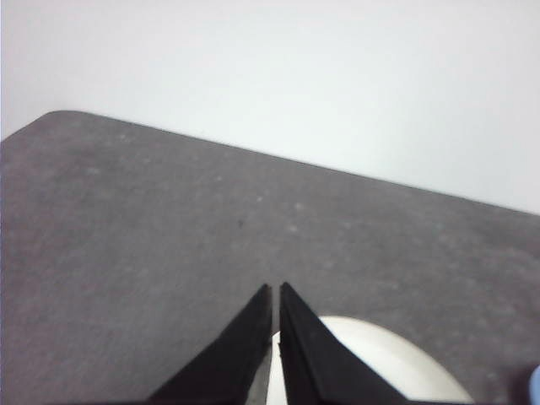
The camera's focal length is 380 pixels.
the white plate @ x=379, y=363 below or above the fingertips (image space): below
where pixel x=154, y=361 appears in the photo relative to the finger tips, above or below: below
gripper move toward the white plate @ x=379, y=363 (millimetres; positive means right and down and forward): +96, +198, +182
